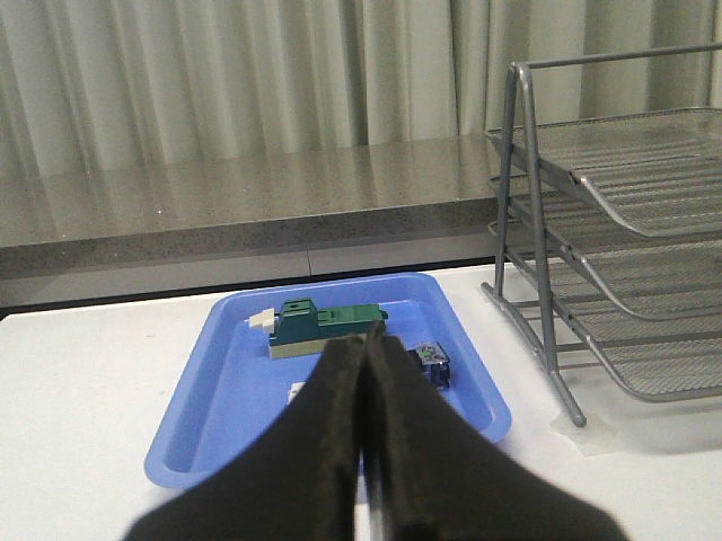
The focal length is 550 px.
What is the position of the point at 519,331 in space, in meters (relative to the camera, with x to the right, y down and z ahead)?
(0.163, 0.090, 0.573)

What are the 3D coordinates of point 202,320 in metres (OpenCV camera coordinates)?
(-0.193, 0.092, 0.674)

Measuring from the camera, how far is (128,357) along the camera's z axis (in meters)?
0.606

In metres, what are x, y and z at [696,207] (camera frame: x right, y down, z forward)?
(0.245, -0.027, 0.409)

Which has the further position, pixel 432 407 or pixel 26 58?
pixel 26 58

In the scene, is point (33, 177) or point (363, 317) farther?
point (33, 177)

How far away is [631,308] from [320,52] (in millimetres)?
874

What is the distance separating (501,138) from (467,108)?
0.574 m

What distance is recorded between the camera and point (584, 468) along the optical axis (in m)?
0.384

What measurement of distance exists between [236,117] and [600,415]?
892 mm

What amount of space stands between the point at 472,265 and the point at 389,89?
49.3 centimetres

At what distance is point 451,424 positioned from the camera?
8.2 centimetres

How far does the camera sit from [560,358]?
513 millimetres

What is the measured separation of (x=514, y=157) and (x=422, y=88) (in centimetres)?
61.3

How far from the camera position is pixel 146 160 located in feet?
3.808

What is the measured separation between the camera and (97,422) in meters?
0.497

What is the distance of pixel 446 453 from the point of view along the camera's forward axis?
0.243 ft

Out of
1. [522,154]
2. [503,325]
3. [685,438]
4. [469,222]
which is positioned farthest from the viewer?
[469,222]

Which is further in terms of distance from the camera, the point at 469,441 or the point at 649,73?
the point at 649,73

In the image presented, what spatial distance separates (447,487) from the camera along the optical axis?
6.6cm

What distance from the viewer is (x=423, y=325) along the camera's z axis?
60.4 cm

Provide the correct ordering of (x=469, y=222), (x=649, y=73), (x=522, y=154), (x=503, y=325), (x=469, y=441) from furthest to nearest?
(x=649, y=73)
(x=469, y=222)
(x=503, y=325)
(x=522, y=154)
(x=469, y=441)

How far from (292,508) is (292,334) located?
50.1 cm
